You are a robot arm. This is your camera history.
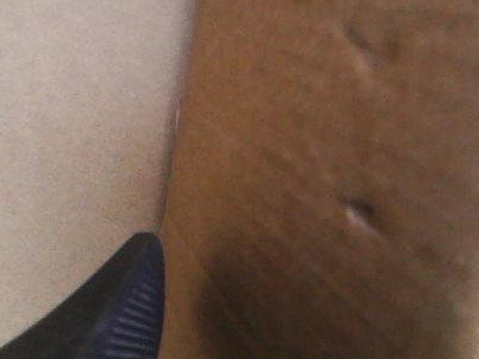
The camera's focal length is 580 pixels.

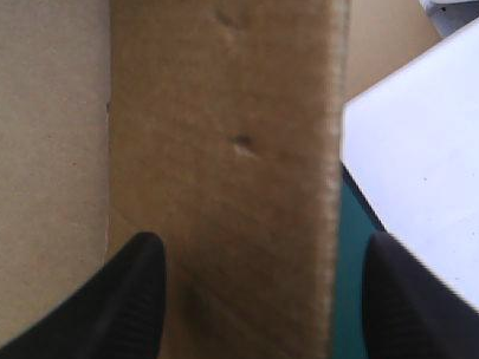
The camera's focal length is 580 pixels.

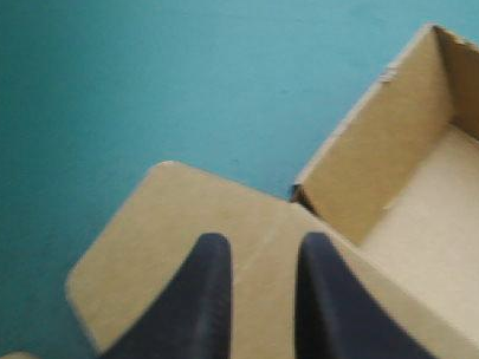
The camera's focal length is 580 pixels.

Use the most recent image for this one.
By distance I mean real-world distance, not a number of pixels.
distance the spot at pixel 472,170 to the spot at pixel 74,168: 34.7 cm
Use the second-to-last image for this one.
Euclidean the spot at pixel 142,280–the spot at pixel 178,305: 4.1 cm
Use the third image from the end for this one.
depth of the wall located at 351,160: 7.9 cm
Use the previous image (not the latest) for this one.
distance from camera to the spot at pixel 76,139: 18.3 cm
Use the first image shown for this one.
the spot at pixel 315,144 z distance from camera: 8.7 cm
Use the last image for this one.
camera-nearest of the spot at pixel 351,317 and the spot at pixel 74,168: the spot at pixel 351,317
